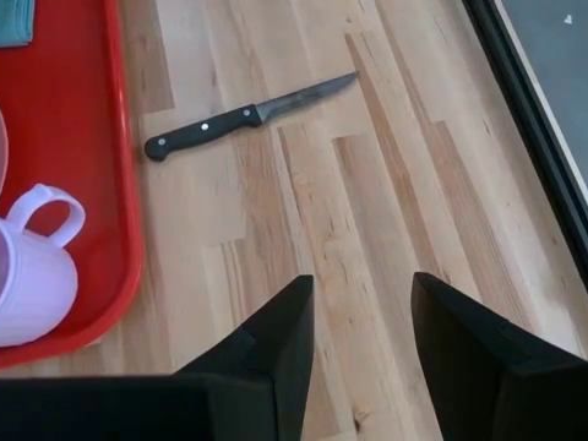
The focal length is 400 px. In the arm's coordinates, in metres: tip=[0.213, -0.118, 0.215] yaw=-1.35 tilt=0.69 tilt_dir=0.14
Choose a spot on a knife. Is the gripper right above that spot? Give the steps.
Knife: at (245, 119)
Going straight down, the gripper lands at: (319, 337)
Gap right in the picture ≈ -0.068 m
Gap up in the picture ≈ 0.189 m
Picture right, in the arm's axes = (cos(yaw), sin(yaw)) = (cos(-1.35), sin(-1.35)) = (0.219, -0.976)
Picture up, in the arm's axes = (-sin(yaw), cos(yaw)) = (0.976, 0.219)
Move = gap right × picture right + gap up × picture up = -0.068 × (0.219, -0.976) + 0.189 × (0.976, 0.219) = (0.170, 0.108) m
Goal = tip + move = (0.213, -0.118) + (0.170, 0.108) = (0.383, -0.010) m
Distance to move = √(0.170² + 0.108²) = 0.201 m
Lined up (within 0.02 m)? 0.201 ≥ 0.02, so no
